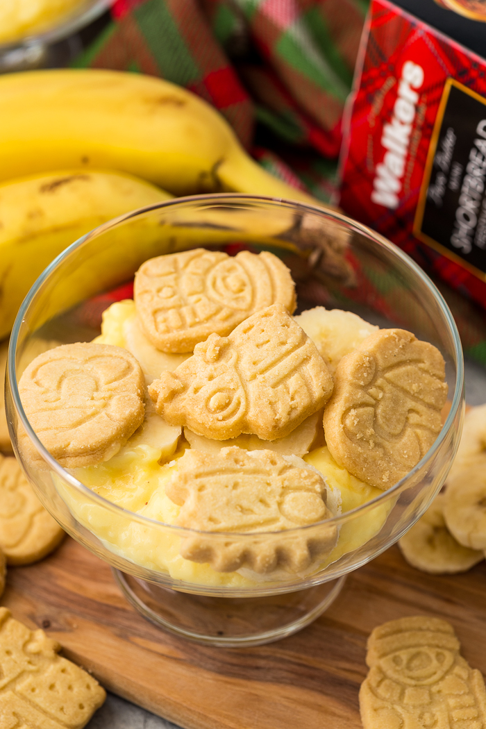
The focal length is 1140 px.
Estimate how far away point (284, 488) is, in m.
0.246
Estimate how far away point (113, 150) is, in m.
0.366
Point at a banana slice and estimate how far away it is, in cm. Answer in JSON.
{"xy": [278, 446], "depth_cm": 26.5}
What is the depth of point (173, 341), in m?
0.279
